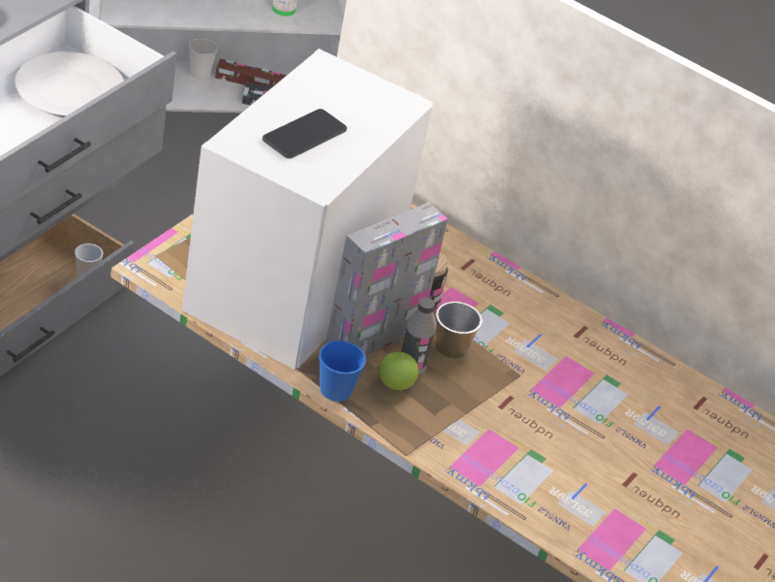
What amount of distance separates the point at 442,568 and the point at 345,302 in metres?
0.884

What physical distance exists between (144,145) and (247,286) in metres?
0.859

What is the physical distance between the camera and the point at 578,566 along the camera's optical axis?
10.354 ft

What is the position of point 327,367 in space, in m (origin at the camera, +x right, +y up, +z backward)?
(-0.109, -0.139, -3.297)

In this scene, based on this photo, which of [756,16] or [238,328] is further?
[756,16]

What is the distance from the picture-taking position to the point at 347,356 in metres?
3.369

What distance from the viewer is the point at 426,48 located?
3737 mm

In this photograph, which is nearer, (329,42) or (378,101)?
(378,101)

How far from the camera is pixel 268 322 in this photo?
336.8 centimetres

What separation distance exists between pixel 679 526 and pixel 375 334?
0.671 metres

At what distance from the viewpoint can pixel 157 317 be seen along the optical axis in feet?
14.494

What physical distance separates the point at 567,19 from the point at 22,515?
1.570 metres

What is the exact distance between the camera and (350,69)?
346.3cm

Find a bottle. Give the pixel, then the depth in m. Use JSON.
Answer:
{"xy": [420, 333], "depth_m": 3.371}

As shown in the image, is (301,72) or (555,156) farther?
(555,156)

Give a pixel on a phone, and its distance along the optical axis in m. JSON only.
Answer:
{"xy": [304, 133], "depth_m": 3.274}

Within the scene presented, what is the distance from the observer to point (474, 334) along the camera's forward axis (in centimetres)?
345.7

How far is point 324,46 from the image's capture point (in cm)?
527.7

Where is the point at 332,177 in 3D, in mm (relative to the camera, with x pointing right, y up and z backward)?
(-97, 200, -3204)
